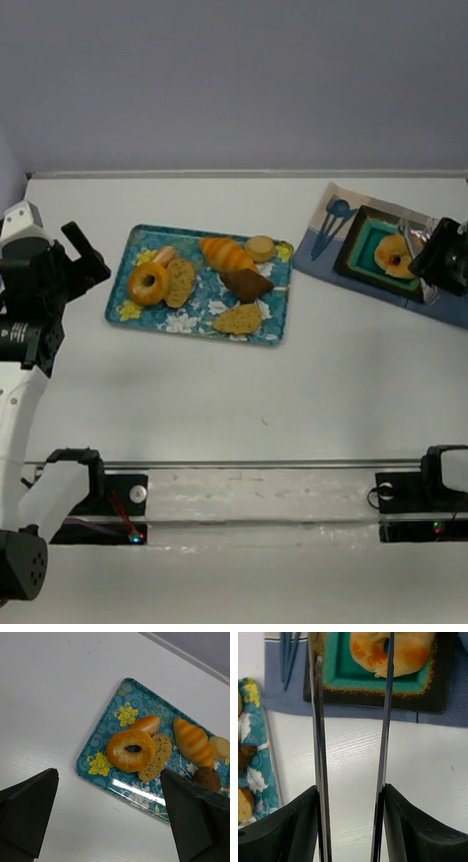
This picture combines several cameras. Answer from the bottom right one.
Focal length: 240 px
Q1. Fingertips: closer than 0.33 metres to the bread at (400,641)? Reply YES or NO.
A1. YES

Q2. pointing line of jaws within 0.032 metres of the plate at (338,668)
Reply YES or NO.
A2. NO

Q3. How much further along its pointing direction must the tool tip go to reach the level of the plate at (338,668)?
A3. Something like 0.235 metres.

